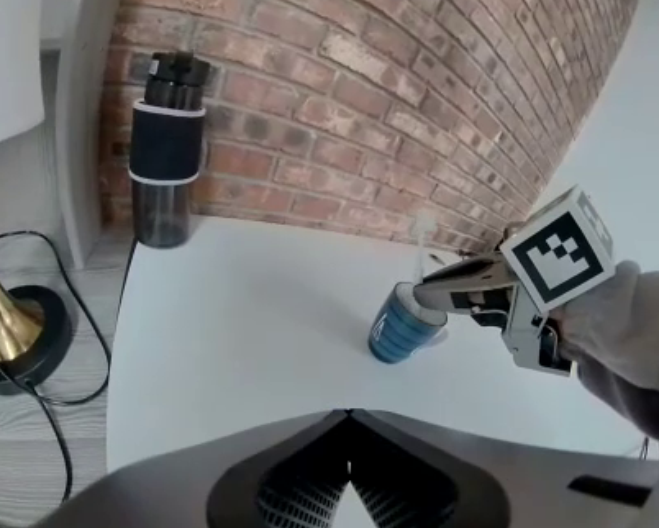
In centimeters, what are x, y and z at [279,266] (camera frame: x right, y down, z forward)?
(-8.2, 0.3, 40.5)

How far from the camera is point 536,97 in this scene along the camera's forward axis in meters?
0.542

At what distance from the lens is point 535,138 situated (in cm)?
65.0

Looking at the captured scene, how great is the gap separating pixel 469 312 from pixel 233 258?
0.335m

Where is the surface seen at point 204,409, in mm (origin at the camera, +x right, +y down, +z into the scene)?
(-115, 127, 188)

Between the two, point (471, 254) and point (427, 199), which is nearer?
point (427, 199)

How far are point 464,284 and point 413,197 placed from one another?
1.532ft

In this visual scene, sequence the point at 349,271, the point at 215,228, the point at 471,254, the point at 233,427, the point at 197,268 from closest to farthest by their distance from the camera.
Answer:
the point at 233,427 < the point at 197,268 < the point at 215,228 < the point at 349,271 < the point at 471,254

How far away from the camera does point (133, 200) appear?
0.288 meters

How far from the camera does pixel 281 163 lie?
45.0 centimetres

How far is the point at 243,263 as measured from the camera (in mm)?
379

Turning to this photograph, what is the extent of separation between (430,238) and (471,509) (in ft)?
2.628

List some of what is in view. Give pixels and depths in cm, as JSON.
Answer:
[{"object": "blue cup", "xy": [399, 327], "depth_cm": 27.0}, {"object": "white table", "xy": [220, 355], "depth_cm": 23.9}]

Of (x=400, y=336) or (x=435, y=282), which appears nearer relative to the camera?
(x=435, y=282)

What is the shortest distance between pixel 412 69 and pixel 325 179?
0.927ft

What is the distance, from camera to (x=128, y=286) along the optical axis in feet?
0.852

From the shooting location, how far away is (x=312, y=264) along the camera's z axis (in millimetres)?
445

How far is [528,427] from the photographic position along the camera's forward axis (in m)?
0.284
